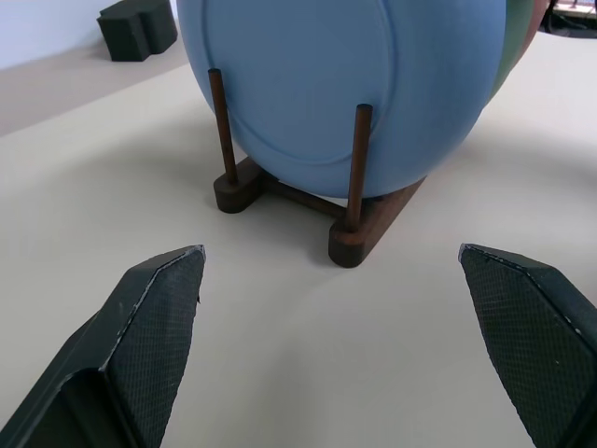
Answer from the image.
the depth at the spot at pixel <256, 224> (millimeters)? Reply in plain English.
In this image, the depth of the spot at pixel <256, 224> is roughly 254mm.
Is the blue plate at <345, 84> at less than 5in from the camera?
no
